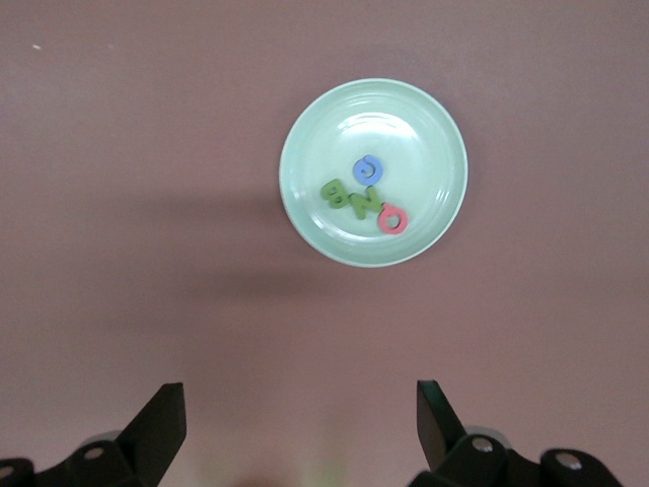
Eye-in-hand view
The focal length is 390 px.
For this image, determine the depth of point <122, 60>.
419 millimeters
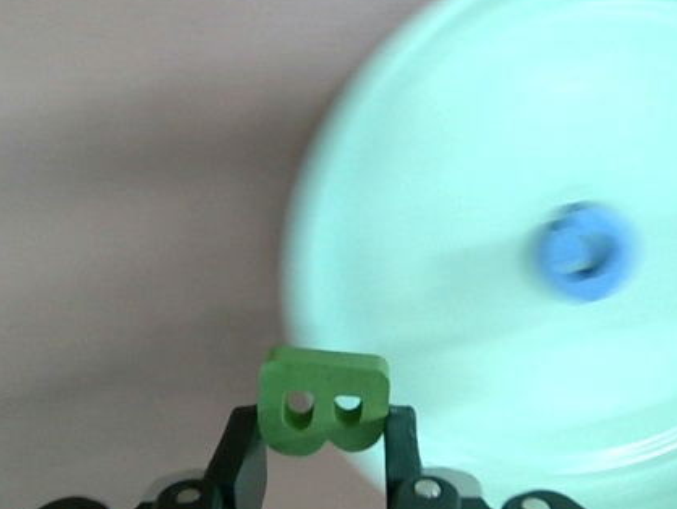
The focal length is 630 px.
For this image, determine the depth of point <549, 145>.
194 millimeters
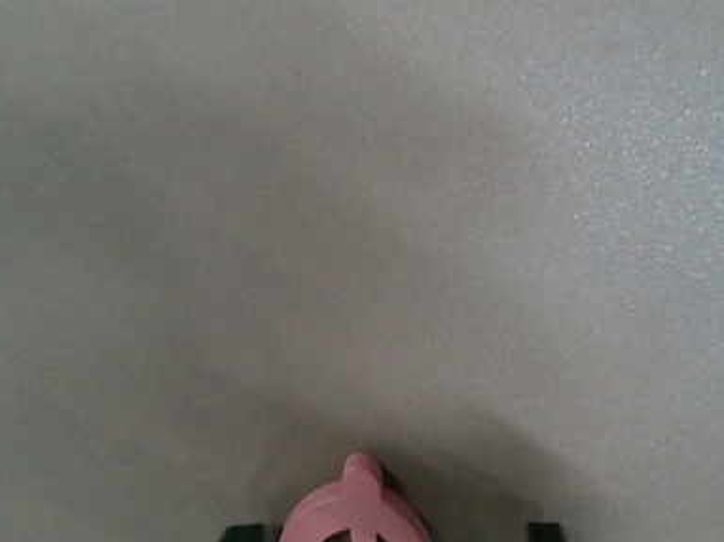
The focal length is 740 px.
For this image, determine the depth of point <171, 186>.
147 millimeters
